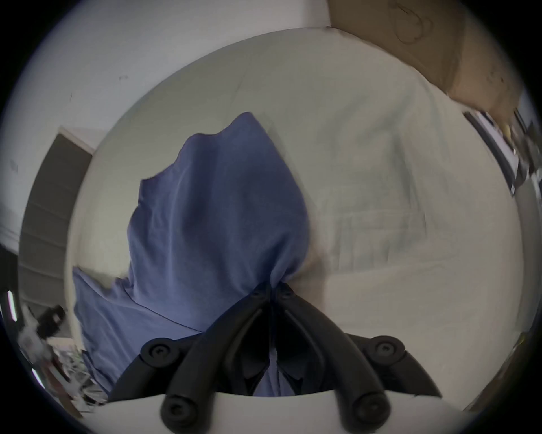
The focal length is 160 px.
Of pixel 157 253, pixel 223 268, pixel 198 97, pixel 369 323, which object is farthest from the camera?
pixel 198 97

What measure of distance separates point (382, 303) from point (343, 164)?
10.5cm

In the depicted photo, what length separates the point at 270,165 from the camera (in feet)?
0.43

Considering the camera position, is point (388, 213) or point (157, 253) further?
point (157, 253)

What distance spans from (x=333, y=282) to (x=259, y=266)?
0.178 ft

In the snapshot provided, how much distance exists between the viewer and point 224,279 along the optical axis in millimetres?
131

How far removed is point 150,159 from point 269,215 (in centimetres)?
20.7

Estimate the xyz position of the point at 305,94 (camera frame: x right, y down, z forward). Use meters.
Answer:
(0.040, -0.141, 0.147)

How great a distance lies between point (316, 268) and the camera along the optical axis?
3.95 inches

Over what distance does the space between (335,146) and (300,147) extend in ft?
0.10

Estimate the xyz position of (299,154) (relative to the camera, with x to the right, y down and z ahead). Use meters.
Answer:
(0.023, -0.052, 0.124)

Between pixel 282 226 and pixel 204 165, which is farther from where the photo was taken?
pixel 204 165

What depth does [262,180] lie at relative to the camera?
130 millimetres

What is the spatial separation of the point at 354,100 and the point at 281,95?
8.4 cm

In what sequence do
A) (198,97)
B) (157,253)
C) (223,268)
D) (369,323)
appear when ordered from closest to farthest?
1. (369,323)
2. (223,268)
3. (157,253)
4. (198,97)

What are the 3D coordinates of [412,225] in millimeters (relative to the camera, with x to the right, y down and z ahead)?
(104, 6, 88)

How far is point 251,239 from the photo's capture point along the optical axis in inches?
4.86

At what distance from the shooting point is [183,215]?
0.15 meters

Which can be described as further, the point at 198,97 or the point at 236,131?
the point at 198,97

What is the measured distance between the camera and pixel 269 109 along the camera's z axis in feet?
0.49

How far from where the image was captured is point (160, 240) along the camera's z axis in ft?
0.54

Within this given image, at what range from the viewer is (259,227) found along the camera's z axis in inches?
4.82

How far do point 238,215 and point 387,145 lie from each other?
0.15m
